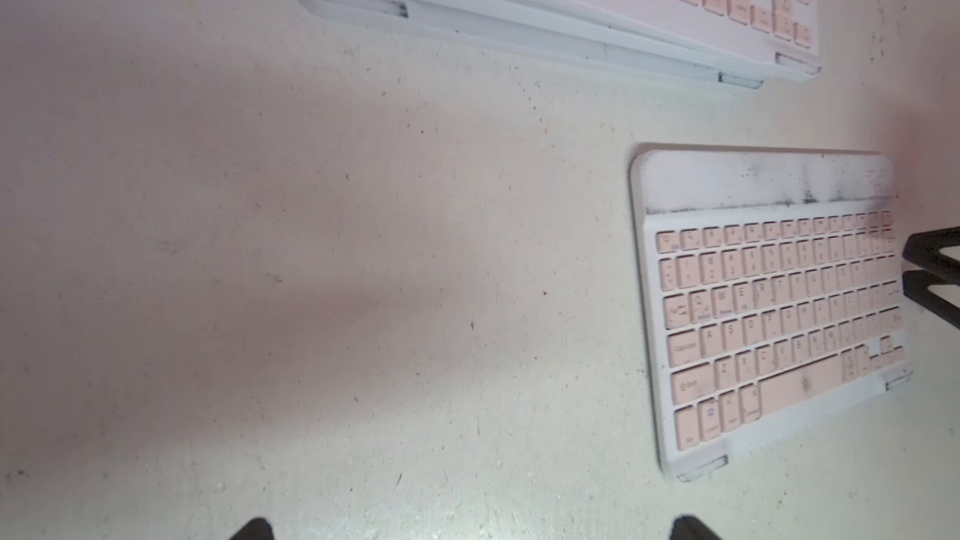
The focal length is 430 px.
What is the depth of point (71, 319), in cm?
11.7
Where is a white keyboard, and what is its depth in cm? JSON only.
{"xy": [770, 284], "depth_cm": 24.6}
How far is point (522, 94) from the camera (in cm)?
17.9
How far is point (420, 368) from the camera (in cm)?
15.8
